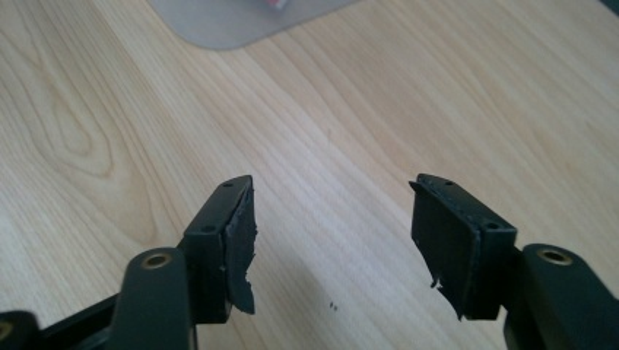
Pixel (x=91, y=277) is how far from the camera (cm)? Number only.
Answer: 12.2
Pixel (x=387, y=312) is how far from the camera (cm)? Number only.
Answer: 14.4
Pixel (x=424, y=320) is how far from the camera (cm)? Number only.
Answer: 14.7
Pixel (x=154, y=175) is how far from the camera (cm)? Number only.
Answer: 14.3
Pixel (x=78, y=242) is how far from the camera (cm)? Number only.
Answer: 12.6
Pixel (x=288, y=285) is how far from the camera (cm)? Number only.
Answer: 13.8
